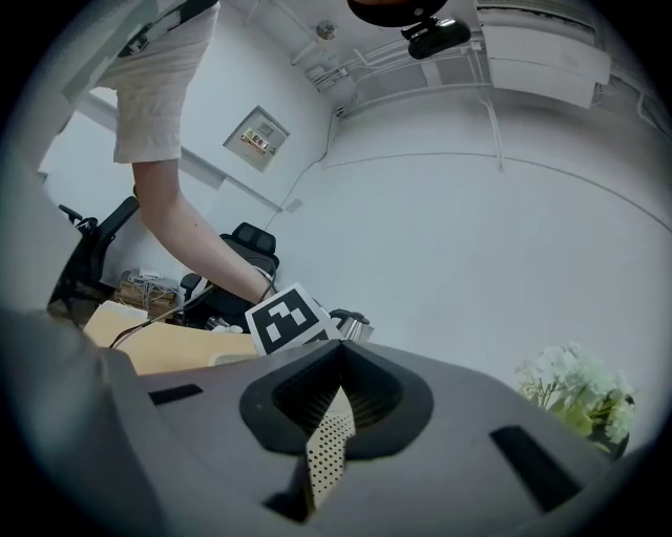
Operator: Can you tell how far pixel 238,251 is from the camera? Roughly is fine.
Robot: 1.02m
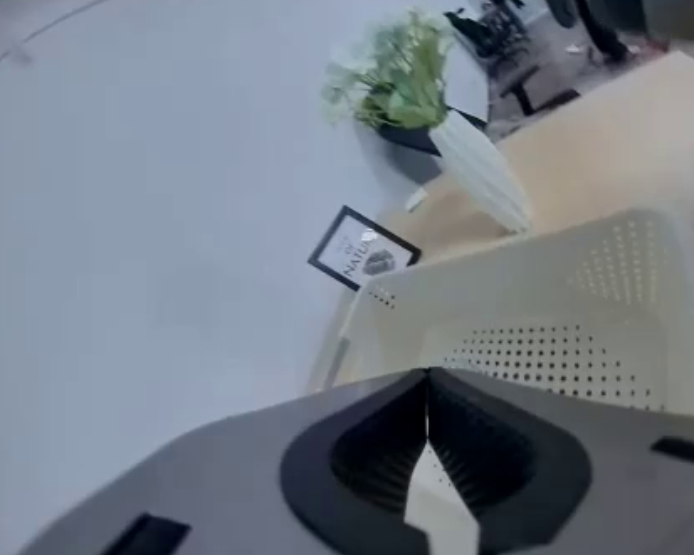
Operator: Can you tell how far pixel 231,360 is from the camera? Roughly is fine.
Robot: 0.60m
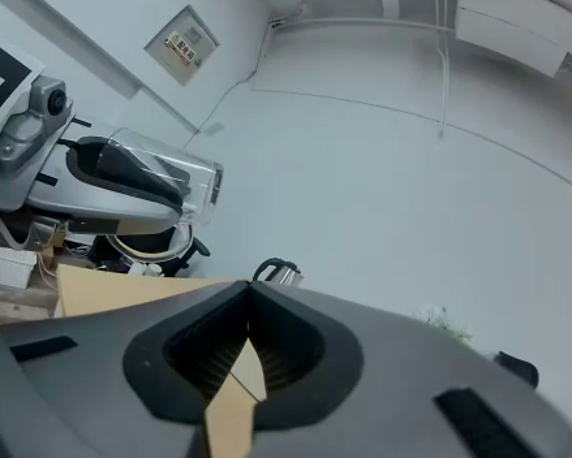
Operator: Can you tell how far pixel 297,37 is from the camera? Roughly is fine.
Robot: 1.40m
